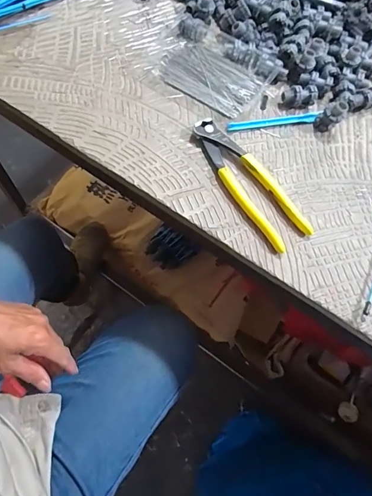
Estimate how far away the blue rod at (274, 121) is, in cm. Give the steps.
Edge pixels: (226, 128), (319, 117)
Actual size across the view ≈ 11.1 cm
Size in the image = √((319 - 226)² + (128 - 117)²) = 94 px
Focal length ≈ 360 px
Distance = focal length × actual size / size in the image = 360 × 11.1 / 94 = 42.5 cm
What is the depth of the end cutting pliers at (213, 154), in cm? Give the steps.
Edge pixels: (192, 131), (285, 249)
Actual size across the view ≈ 16.0 cm
Size in the image = √((285 - 192)² + (249 - 131)²) = 150 px
Distance = focal length × actual size / size in the image = 360 × 16.0 / 150 = 38.4 cm
